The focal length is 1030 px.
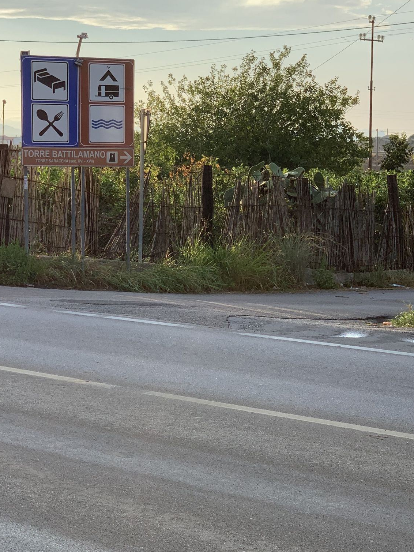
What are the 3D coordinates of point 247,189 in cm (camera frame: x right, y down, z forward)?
(81, -172, 2064)

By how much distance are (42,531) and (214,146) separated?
159 feet

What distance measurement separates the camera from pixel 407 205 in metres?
25.1

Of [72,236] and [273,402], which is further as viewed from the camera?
[72,236]

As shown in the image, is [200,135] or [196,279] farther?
[200,135]

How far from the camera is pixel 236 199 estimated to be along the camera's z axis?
2046 centimetres

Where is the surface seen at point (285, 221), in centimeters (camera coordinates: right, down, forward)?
(158, -109, 2094)

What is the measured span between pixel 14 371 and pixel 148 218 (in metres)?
12.9

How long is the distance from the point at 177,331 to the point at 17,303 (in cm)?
285

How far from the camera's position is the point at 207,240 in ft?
65.5

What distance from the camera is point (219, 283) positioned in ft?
60.6

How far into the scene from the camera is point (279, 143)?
171ft

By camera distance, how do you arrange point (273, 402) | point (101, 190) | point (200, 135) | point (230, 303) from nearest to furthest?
point (273, 402) → point (230, 303) → point (101, 190) → point (200, 135)

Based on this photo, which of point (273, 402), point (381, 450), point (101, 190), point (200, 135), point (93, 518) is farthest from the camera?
point (200, 135)

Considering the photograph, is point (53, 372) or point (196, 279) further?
point (196, 279)

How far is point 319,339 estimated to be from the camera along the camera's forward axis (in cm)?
1063

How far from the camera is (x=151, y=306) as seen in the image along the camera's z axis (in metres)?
13.4

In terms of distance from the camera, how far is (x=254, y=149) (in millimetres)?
52322

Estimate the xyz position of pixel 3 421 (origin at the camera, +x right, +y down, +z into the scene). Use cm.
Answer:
(-129, 92, 648)

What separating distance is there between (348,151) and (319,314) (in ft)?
133

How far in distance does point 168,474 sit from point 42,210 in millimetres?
15590

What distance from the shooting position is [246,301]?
15.7 m

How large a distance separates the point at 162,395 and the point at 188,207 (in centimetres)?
1307
